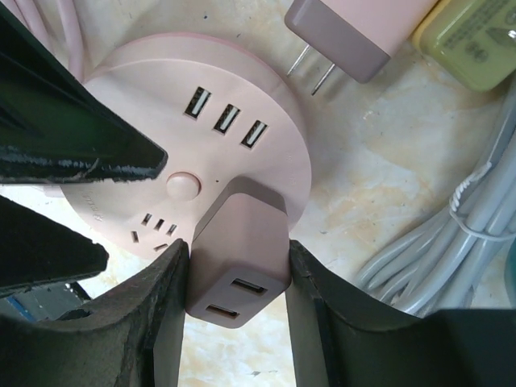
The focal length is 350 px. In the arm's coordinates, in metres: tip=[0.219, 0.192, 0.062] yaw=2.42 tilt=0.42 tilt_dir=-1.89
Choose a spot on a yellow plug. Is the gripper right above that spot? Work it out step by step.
Yellow plug: pixel (479, 35)
Where the gripper would land: (240, 244)
Gap right in the picture ~ 0.070 m
Gap up in the picture ~ 0.082 m
Picture right, in the arm's axes = (cos(yaw), sin(yaw)) = (cos(2.42), sin(2.42)) = (-0.751, 0.661)
Picture up, in the arm's axes = (-sin(yaw), cos(yaw)) = (-0.661, -0.751)
Move = gap right * picture right + gap up * picture up = 0.070 * (-0.751, 0.661) + 0.082 * (-0.661, -0.751) = (-0.107, -0.015) m
Goal = tip + move = (0.219, 0.192) + (-0.107, -0.015) = (0.112, 0.177) m
Length of the move = sqrt((-0.107)**2 + (-0.015)**2) = 0.108 m
Lined up (within 0.02 m)? 0.108 >= 0.02, so no
